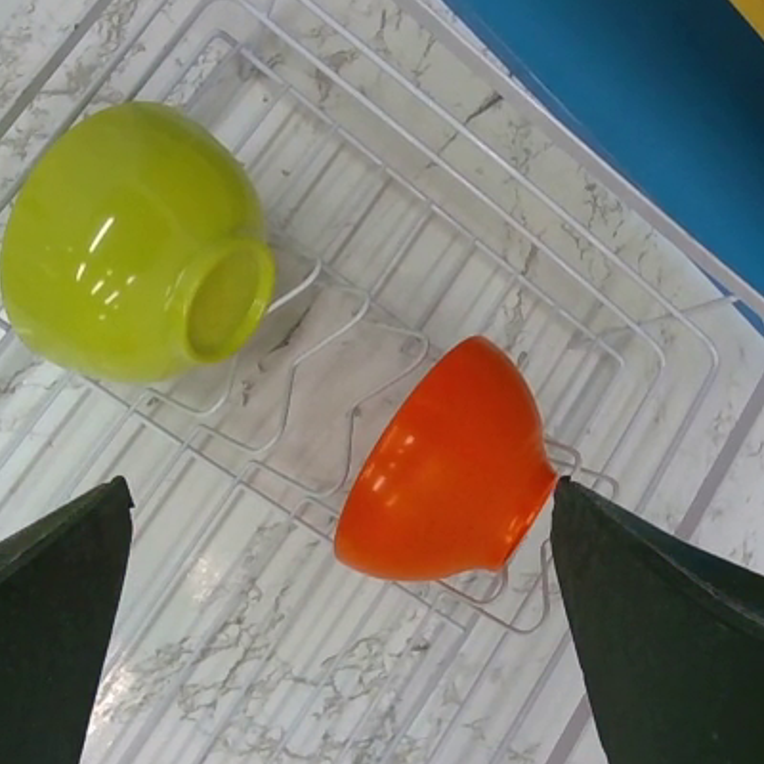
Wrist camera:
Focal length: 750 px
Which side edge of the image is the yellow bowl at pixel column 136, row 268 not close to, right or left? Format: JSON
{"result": "right"}
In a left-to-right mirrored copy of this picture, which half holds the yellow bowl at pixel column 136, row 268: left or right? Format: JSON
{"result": "right"}
